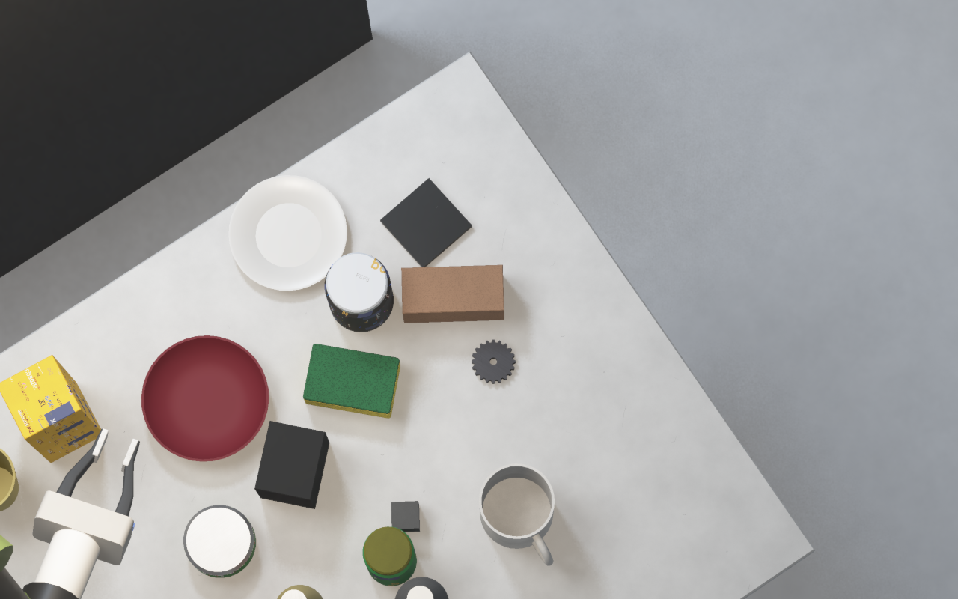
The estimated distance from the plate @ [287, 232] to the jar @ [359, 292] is 0.18 meters.
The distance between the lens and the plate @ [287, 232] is 3.47 meters.
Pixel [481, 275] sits 3.40 meters from the camera.
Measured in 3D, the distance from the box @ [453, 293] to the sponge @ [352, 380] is 0.16 meters.
